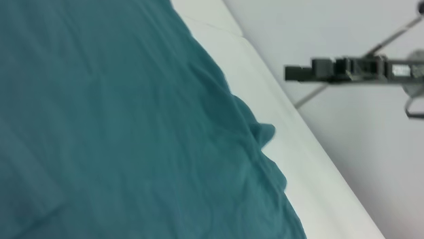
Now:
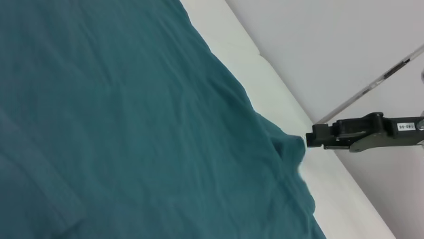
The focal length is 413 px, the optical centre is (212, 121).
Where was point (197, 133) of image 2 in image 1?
[175, 119]
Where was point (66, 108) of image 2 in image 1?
[47, 100]
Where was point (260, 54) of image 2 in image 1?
[244, 35]
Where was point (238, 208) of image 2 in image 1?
[212, 189]
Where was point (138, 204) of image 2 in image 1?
[115, 189]
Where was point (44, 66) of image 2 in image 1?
[25, 59]
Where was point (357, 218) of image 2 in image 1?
[331, 195]
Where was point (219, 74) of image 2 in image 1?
[199, 59]
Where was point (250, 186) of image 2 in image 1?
[225, 168]
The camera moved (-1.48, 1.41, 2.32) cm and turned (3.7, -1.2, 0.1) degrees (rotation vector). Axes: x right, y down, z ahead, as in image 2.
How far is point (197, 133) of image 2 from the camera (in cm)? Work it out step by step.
In image 1: (175, 119)
Lens distortion: small
Corrected for the turn = (175, 119) rotated by (-3.7, 1.2, -0.1) degrees = (184, 146)
Shift in x = 184 - 197 = -13 px
Pixels from centre = 184 - 212 = -28 px
Depth = (focal length · move right - pixels from centre · move ahead) / shift = (413 · (-1.48) - (-28) · 2.32) / (-13) = (-611.24 - (-64.96)) / (-13) = -546.28 / (-13) = 42.0 cm
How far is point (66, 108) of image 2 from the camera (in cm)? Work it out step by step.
In image 1: (47, 100)
Lens distortion: small
Corrected for the turn = (47, 100) rotated by (-3.7, 1.2, -0.1) degrees = (57, 127)
Shift in y = 127 - 108 = 19 px
Pixels from centre = 127 - 121 = 6 px
Depth = (focal length · move down - pixels from centre · move ahead) / shift = (413 · 1.41 - 6 · 2.32) / 19 = (582.33 - 13.92) / 19 = 568.41 / 19 = 29.9 cm
